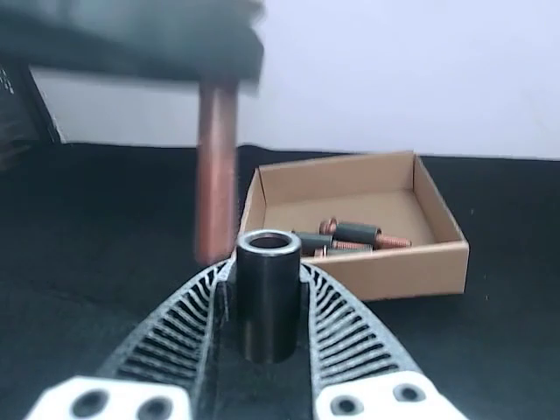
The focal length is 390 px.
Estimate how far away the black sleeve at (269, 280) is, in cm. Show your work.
True span ~ 4.1 cm
Opposite edges: (269, 229), (269, 363)
Span in pixels = 363 - 229 = 134 px
Depth = focal length * true span / span in pixels = 390 * 4.1 / 134 = 11.9 cm
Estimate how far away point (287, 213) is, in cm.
38.5
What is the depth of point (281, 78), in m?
0.479
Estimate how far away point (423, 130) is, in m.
0.446
